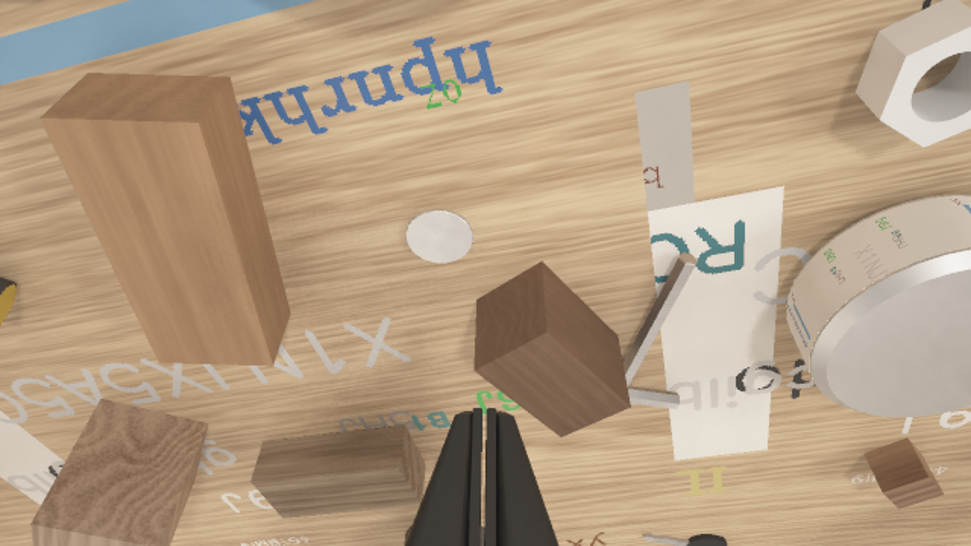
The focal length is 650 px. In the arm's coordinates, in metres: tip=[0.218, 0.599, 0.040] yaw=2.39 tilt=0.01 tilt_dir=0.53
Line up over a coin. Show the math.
Coin: at (439, 235)
Going straight down, the gripper lands at: (490, 121)
Offset right in the picture ≈ -0.018 m
Offset up in the picture ≈ -0.045 m
Picture right, in the arm's axes = (cos(yaw), sin(yaw)) = (cos(2.39), sin(2.39)) = (-0.731, 0.683)
Picture up, in the arm's axes = (-sin(yaw), cos(yaw)) = (-0.683, -0.731)
Move = offset right × picture right + offset up × picture up = -0.018 × (-0.731, 0.683) + (-0.045) × (-0.683, -0.731) = (0.044, 0.021) m
New position = tip + move = (0.218, 0.599) + (0.044, 0.021) = (0.262, 0.620) m
Distance to move = √(0.044² + 0.021²) = 0.049 m
Lined up before the move (within 0.02 m)? 0.049 ≥ 0.02, so no
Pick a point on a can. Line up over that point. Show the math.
Can: at (891, 310)
Going straight down, the gripper lands at: (490, 121)
Offset right in the picture ≈ 0.129 m
Offset up in the picture ≈ -0.045 m
Picture right, in the arm's axes = (cos(yaw), sin(yaw)) = (cos(2.39), sin(2.39)) = (-0.731, 0.683)
Picture up, in the arm's axes = (-sin(yaw), cos(yaw)) = (-0.683, -0.731)
Move = offset right × picture right + offset up × picture up = 0.129 × (-0.731, 0.683) + (-0.045) × (-0.683, -0.731) = (-0.064, 0.121) m
New position = tip + move = (0.218, 0.599) + (-0.064, 0.121) = (0.154, 0.720) m
Distance to move = √((-0.064)² + 0.121²) = 0.137 m
Lined up before the move (within 0.02 m)? 0.137 ≥ 0.02, so no
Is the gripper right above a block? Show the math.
Block: at (549, 352)
Going straight down, the gripper lands at: (490, 121)
Offset right in the picture ≈ 0.021 m
Offset up in the picture ≈ -0.068 m
Picture right, in the arm's axes = (cos(yaw), sin(yaw)) = (cos(2.39), sin(2.39)) = (-0.731, 0.683)
Picture up, in the arm's axes = (-sin(yaw), cos(yaw)) = (-0.683, -0.731)
Move = offset right × picture right + offset up × picture up = 0.021 × (-0.731, 0.683) + (-0.068) × (-0.683, -0.731) = (0.031, 0.064) m
New position = tip + move = (0.218, 0.599) + (0.031, 0.064) = (0.249, 0.663) m
Distance to move = √(0.031² + 0.064²) = 0.071 m
Lined up (within 0.02 m)? 0.071 ≥ 0.02, so no
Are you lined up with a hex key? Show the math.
Hex key: at (651, 332)
Going straight down, the gripper lands at: (490, 121)
Offset right in the picture ≈ 0.065 m
Offset up in the picture ≈ -0.089 m
Picture right, in the arm's axes = (cos(yaw), sin(yaw)) = (cos(2.39), sin(2.39)) = (-0.731, 0.683)
Picture up, in the arm's axes = (-sin(yaw), cos(yaw)) = (-0.683, -0.731)
Move = offset right × picture right + offset up × picture up = 0.065 × (-0.731, 0.683) + (-0.089) × (-0.683, -0.731) = (0.013, 0.109) m
New position = tip + move = (0.218, 0.599) + (0.013, 0.109) = (0.231, 0.708) m
Distance to move = √(0.013² + 0.109²) = 0.110 m
Lined up (within 0.02 m)? 0.110 ≥ 0.02, so no
